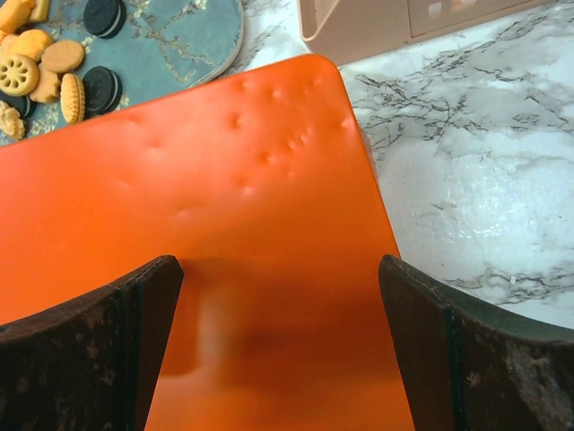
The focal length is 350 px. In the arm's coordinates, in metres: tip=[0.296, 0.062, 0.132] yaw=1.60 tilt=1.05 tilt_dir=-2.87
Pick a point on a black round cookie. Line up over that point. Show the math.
Black round cookie: at (104, 15)
Spot straight below the gripper: (276, 264)
Error right in the picture ≈ -0.228 m
Error up in the picture ≈ 0.249 m
Picture right, in the arm's axes = (cos(yaw), sin(yaw)) = (cos(1.60), sin(1.60)) = (-0.029, 1.000)
Picture up, in the arm's axes = (-sin(yaw), cos(yaw)) = (-1.000, -0.029)
Move = error right · picture right + error up · picture up = -0.228 · (-0.029, 1.000) + 0.249 · (-1.000, -0.029) = (-0.242, -0.235) m
Goal = tip + move = (0.296, 0.062) + (-0.242, -0.235) = (0.054, -0.173) m
Length of the move = √((-0.242)² + (-0.235)²) = 0.337 m
Already lined up (within 0.02 m)? 0.337 ≥ 0.02, so no
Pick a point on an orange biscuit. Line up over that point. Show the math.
Orange biscuit: at (73, 101)
Spot straight below the gripper: (276, 264)
Error right in the picture ≈ -0.252 m
Error up in the picture ≈ 0.160 m
Picture right, in the arm's axes = (cos(yaw), sin(yaw)) = (cos(1.60), sin(1.60)) = (-0.029, 1.000)
Picture up, in the arm's axes = (-sin(yaw), cos(yaw)) = (-1.000, -0.029)
Move = error right · picture right + error up · picture up = -0.252 · (-0.029, 1.000) + 0.160 · (-1.000, -0.029) = (-0.153, -0.257) m
Goal = tip + move = (0.296, 0.062) + (-0.153, -0.257) = (0.143, -0.195) m
Length of the move = √((-0.153)² + (-0.257)²) = 0.299 m
Already lined up (within 0.02 m)? 0.299 ≥ 0.02, so no
